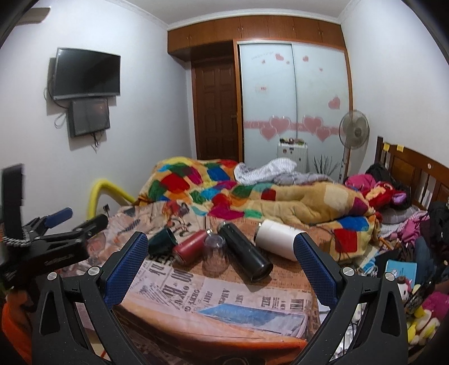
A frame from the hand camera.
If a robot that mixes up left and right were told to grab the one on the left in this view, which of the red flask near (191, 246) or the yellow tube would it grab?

the red flask

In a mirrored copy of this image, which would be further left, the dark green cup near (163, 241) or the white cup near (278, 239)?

the white cup

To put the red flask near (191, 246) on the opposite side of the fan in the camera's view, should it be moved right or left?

right

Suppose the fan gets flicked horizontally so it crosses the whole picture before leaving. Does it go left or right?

left

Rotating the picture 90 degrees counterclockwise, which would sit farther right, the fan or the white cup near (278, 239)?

the white cup

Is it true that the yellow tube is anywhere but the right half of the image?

yes

